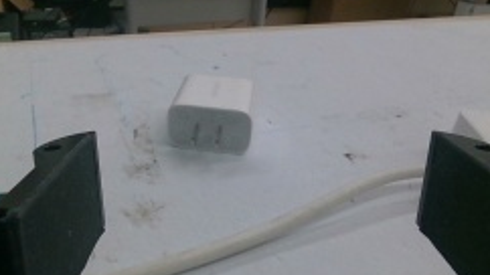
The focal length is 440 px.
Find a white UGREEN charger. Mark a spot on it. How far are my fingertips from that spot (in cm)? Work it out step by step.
Where the fingertips would meet: pixel (260, 182), depth ≈ 11.4 cm
White UGREEN charger: pixel (211, 104), depth ≈ 24.2 cm
Ahead = object depth - fingertip depth = 24.2 - 11.4 = 12.8 cm
Right of the fingertips ≈ -1.6 cm
Down from the fingertips ≈ -3.5 cm
Straight-line distance = sqrt(ahead^2 + right^2 + down^2) = sqrt(12.8^2 + (-1.6)^2 + (-3.5)^2) = 13.4 cm
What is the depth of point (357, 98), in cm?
33.4
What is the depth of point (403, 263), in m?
0.187
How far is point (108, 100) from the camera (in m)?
0.307
